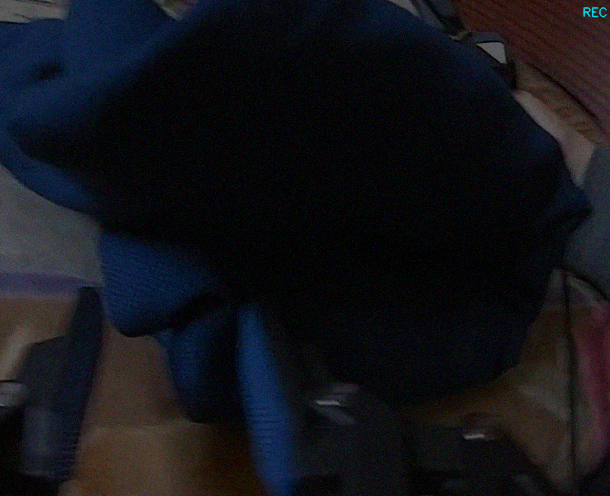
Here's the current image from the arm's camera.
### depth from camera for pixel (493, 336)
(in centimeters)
~18.0cm

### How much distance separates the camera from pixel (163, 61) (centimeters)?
~8.5cm

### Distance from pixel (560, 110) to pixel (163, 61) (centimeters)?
~91.0cm

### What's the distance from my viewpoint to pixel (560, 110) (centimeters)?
~80.9cm

